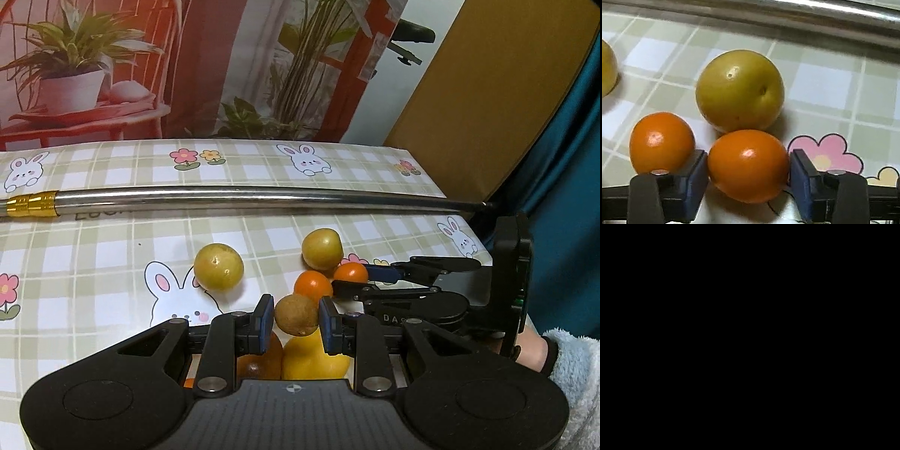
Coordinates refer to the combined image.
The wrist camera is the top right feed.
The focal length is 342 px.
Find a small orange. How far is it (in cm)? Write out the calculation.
Position in the image: (749, 165)
Opposite edges: (748, 129), (748, 204)
Span in the image = 204 - 129 = 75 px
Real span ≈ 3.2 cm
Distance = focal length × real span / span in the image = 342 × 3.2 / 75 = 14.6 cm
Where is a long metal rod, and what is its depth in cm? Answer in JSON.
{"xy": [809, 10], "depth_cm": 24.1}
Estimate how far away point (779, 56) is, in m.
0.25
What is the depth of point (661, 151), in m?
0.17
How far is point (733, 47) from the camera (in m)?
0.26
